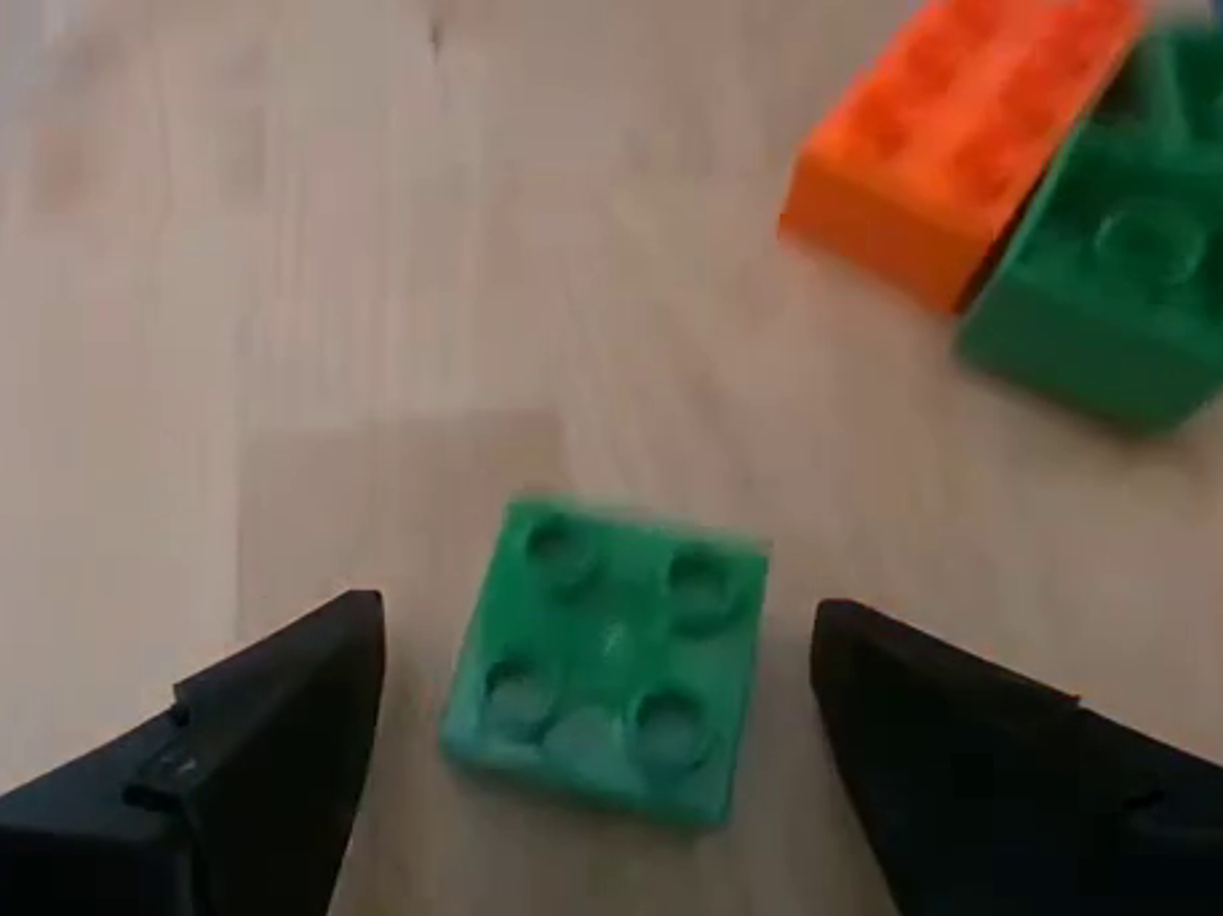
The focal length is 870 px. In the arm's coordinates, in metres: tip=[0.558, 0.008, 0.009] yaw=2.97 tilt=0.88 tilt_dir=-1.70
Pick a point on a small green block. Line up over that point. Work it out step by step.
Small green block: pixel (607, 663)
Going straight down, the gripper lands at: (610, 639)
Error right in the image ≈ -0.001 m
Error up in the image ≈ -0.005 m
Image right, in the arm's axes = (cos(yaw), sin(yaw)) = (cos(2.97), sin(2.97)) = (-0.985, 0.171)
Image up, in the arm's axes = (-sin(yaw), cos(yaw)) = (-0.171, -0.985)
Move = error right × image right + error up × image up = -0.001 × (-0.985, 0.171) + (-0.005) × (-0.171, -0.985) = (0.002, 0.005) m
Target = tip + move = (0.558, 0.008) + (0.002, 0.005) = (0.560, 0.013) m
Length of the move = √(0.002² + 0.005²) = 0.005 m
Lined up before the move (within 0.02 m)? 0.005 < 0.02, so yes
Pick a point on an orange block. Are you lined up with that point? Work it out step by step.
Orange block: pixel (959, 134)
Going straight down, the gripper lands at: (610, 639)
Error right in the image ≈ 0.053 m
Error up in the image ≈ 0.070 m
Image right, in the arm's axes = (cos(yaw), sin(yaw)) = (cos(2.97), sin(2.97)) = (-0.985, 0.171)
Image up, in the arm's axes = (-sin(yaw), cos(yaw)) = (-0.171, -0.985)
Move = error right × image right + error up × image up = 0.053 × (-0.985, 0.171) + 0.070 × (-0.171, -0.985) = (-0.064, -0.060) m
Target = tip + move = (0.558, 0.008) + (-0.064, -0.060) = (0.494, -0.052) m
Length of the move = √((-0.064)² + (-0.060)²) = 0.088 m
Lined up (within 0.02 m)? 0.088 ≥ 0.02, so no
